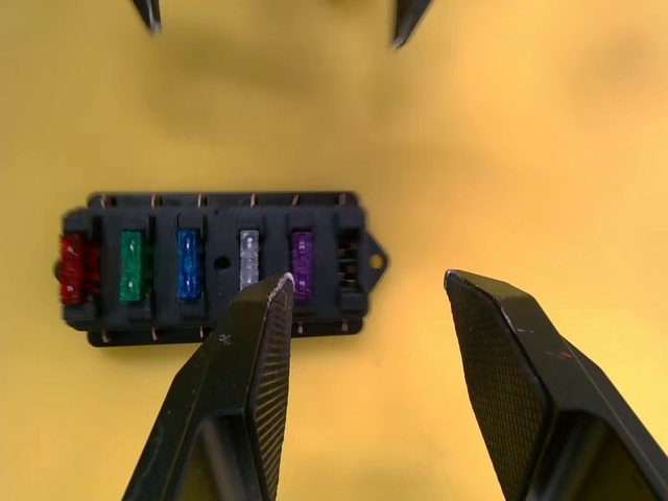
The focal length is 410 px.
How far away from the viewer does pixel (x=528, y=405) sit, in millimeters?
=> Around 61 mm
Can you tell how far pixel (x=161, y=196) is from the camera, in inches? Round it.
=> Around 5 in
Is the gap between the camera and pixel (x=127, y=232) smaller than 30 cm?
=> Yep
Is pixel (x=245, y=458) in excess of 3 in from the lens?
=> Nope
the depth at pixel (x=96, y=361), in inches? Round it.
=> Around 5 in
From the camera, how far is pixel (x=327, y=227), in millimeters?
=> Around 126 mm
